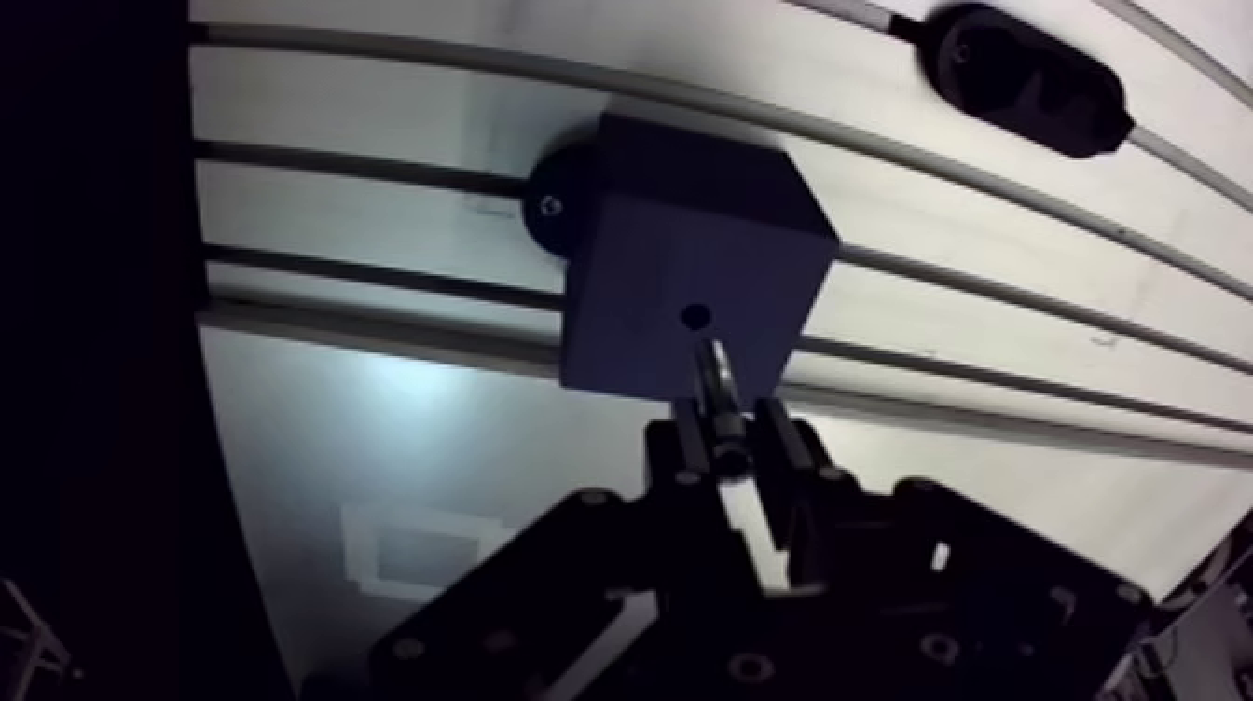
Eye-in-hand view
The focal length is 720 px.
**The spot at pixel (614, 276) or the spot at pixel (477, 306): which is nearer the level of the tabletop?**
It's the spot at pixel (477, 306).

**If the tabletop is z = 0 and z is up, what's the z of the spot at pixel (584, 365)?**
Its height is 6.8 centimeters.

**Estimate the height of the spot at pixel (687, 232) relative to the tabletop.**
Its height is 7.0 centimeters.

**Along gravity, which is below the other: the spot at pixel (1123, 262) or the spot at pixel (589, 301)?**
It's the spot at pixel (1123, 262).

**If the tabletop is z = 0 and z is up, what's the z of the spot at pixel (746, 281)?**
It's 7.0 centimeters up.

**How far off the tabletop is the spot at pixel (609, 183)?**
It's 6.3 centimeters up.

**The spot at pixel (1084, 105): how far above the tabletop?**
Its height is 4.1 centimeters.

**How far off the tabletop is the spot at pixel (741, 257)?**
It's 7.0 centimeters up.

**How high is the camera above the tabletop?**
It's 25.9 centimeters up.

